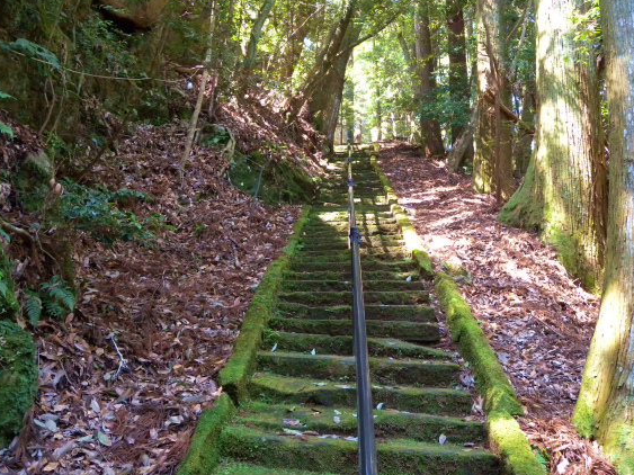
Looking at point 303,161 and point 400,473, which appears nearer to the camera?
point 400,473

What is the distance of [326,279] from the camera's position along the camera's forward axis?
6748mm

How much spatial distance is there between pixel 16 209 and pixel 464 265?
517 centimetres

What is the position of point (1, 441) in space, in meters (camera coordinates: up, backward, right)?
(-1.16, -2.96, -1.79)

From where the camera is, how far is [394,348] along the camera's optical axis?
16.5ft

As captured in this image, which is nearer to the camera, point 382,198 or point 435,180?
point 382,198

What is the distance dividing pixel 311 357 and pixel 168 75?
25.0 ft

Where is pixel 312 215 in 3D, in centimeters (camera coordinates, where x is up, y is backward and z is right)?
(43, -1003, -9)

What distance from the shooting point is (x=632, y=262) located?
12.0 feet

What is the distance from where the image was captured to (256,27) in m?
11.7

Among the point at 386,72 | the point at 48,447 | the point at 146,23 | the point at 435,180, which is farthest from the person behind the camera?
the point at 386,72

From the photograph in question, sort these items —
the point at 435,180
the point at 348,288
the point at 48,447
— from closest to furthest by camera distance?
the point at 48,447 → the point at 348,288 → the point at 435,180

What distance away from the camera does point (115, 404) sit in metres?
3.71

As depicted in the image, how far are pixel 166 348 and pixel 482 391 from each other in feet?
8.97

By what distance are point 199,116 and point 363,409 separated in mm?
9050

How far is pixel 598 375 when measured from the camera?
3752 millimetres

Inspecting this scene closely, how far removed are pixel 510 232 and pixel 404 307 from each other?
2.94m

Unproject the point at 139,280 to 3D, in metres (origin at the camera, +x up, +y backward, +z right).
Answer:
(-0.46, -5.45, -1.87)

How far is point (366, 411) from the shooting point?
7.33 feet

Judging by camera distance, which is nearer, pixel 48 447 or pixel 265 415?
pixel 48 447

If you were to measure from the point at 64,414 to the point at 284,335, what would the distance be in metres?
2.26

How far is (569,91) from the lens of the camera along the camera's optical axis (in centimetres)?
731

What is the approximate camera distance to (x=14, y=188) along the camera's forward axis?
15.4 feet
